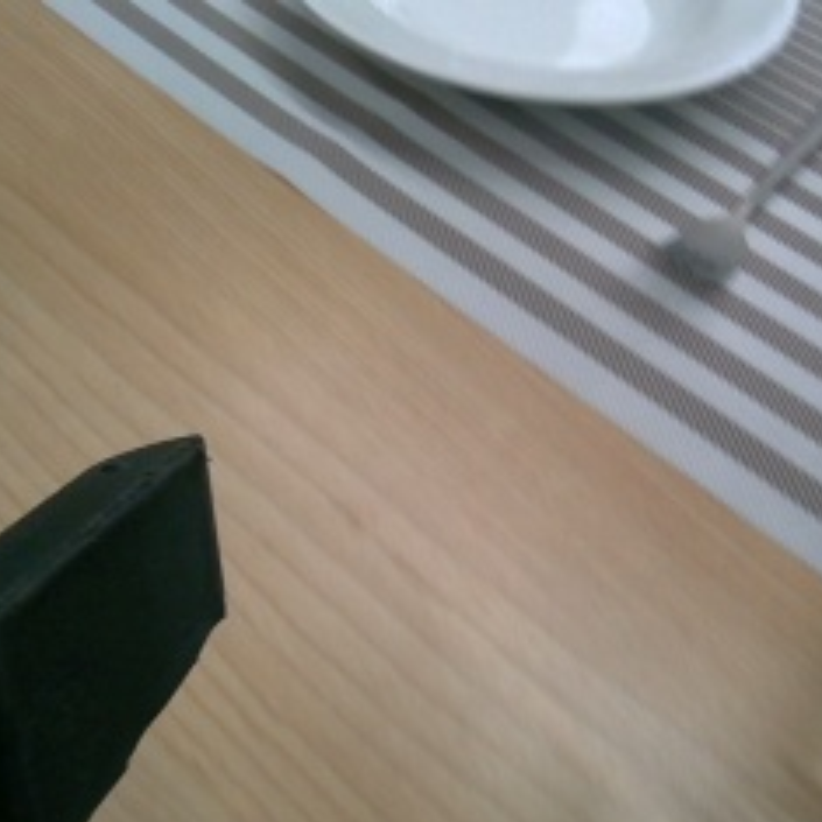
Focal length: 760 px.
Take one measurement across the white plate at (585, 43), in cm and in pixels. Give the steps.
Physical span ≈ 14.4 cm
Edges: (369, 52), (774, 52)
Apparent span = 774 − 369 = 405 px
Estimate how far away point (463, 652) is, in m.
0.186
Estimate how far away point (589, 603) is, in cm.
19.6
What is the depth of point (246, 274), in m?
0.240
